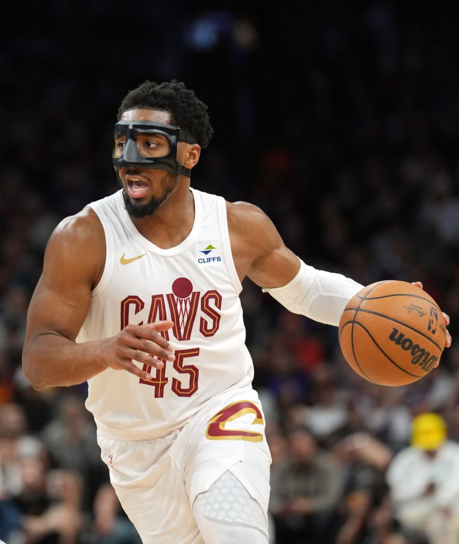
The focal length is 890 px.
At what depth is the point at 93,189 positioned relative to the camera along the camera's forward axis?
11406 millimetres

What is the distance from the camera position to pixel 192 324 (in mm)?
3934

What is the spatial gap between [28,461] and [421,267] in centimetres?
491

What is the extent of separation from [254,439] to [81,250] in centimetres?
110

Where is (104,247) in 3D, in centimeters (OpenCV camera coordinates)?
(-54, -11, 385)

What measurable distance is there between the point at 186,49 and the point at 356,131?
2.85 meters

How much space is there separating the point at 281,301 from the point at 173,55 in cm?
900

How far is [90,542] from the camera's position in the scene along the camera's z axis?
7734 mm

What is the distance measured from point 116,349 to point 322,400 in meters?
5.99

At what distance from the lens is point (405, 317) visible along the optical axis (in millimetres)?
4047

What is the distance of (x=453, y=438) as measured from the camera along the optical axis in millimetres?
7918

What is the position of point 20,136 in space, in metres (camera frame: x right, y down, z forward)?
(-2.84, -1.84, 12.08)

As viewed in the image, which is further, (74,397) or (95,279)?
(74,397)

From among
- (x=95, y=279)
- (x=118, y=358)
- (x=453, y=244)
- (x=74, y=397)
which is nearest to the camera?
(x=118, y=358)

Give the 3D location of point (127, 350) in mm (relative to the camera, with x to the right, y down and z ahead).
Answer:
(-363, 277, 3146)

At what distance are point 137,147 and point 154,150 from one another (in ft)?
0.26

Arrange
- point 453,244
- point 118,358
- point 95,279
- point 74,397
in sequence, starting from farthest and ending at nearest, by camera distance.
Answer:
point 453,244 → point 74,397 → point 95,279 → point 118,358

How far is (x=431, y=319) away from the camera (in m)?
4.09

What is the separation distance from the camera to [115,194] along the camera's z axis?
4.13 meters

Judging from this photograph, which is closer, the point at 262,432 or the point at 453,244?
the point at 262,432

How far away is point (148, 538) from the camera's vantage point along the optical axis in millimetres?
3947

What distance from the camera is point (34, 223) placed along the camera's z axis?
10906mm
